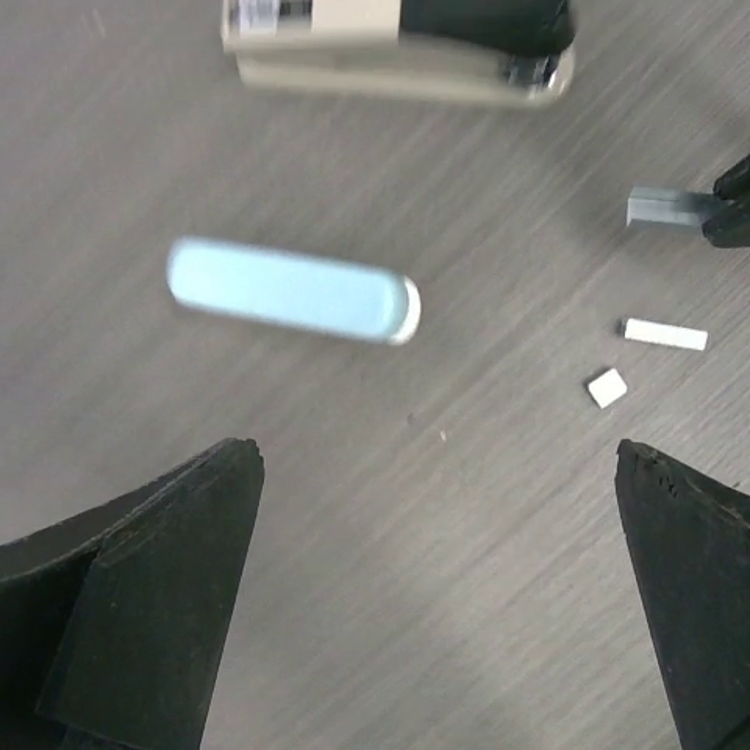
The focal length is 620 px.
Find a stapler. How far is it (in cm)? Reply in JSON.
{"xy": [402, 71], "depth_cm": 28.3}
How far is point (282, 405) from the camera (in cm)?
29.5
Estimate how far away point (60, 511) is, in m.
0.30
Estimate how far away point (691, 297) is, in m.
0.28
